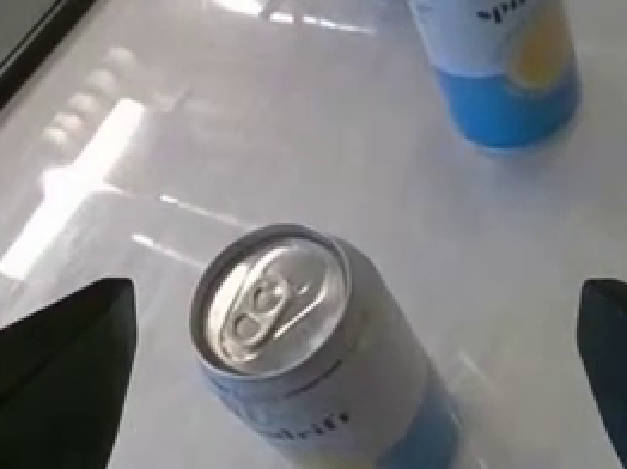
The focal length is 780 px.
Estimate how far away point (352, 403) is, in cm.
23.3
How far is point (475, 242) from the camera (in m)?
0.367
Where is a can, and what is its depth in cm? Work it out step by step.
Location: (317, 372)
Edges: (242, 421), (408, 322)
Apparent size = sqrt((408 - 242)^2 + (421 - 322)^2) = 193 px
Physical size ≈ 6.0 cm
Distance from the camera = focal length * physical size / apparent size = 780 * 6.0 / 193 = 24.2 cm
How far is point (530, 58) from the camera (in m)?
0.339
